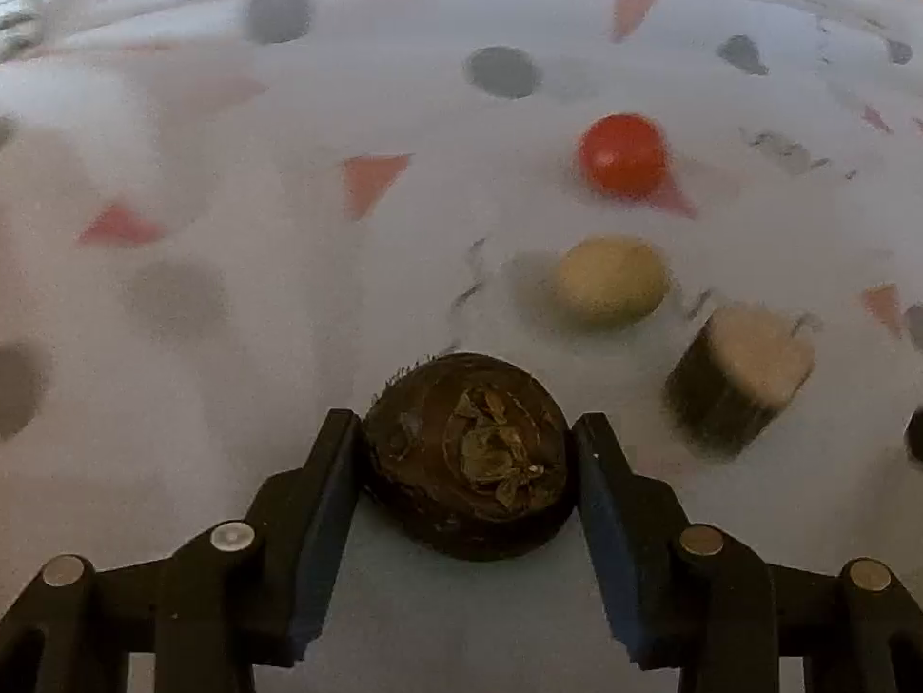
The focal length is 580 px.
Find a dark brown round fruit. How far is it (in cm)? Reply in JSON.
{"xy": [466, 443], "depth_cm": 9.8}
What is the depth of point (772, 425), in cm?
14.1
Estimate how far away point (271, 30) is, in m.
0.225
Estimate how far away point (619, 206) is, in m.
0.192
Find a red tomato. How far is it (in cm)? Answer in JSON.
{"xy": [624, 160], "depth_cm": 18.3}
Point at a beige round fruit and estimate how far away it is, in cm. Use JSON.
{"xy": [609, 280], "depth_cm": 14.8}
